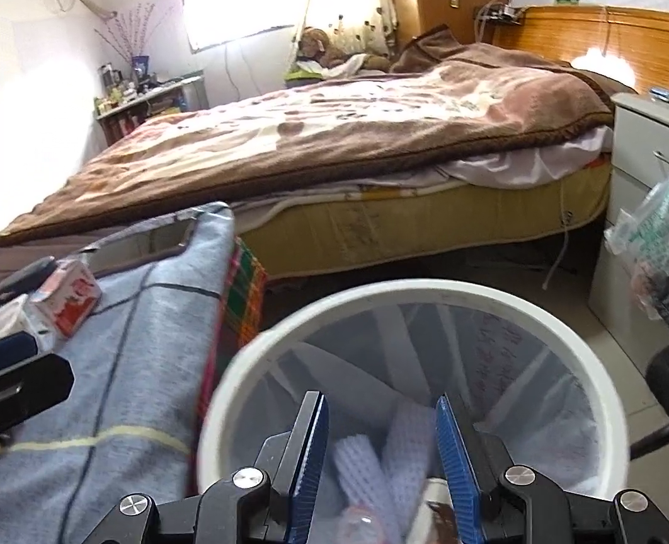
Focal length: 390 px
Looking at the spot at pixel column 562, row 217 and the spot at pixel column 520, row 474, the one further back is the spot at pixel column 562, row 217.
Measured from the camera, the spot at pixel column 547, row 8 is 122.9 centimeters away.
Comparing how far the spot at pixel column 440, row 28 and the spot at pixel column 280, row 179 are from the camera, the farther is the spot at pixel column 440, row 28.
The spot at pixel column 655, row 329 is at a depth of 61.4 centimeters.
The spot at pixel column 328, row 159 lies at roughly 78.0 centimeters from the camera.
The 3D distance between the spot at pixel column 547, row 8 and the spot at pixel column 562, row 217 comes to 121.4 centimeters.
